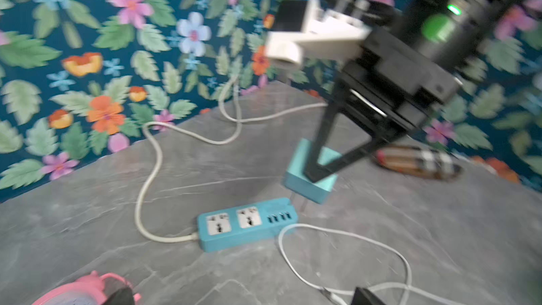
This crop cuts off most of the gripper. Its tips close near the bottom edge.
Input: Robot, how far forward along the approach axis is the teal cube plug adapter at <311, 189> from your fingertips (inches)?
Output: 4.2 in.
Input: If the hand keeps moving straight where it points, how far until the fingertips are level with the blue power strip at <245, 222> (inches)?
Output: 8.8 in.
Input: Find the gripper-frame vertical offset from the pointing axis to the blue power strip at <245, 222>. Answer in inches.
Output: Down: 5.5 in.
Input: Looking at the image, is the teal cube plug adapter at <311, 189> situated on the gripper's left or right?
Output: Right.
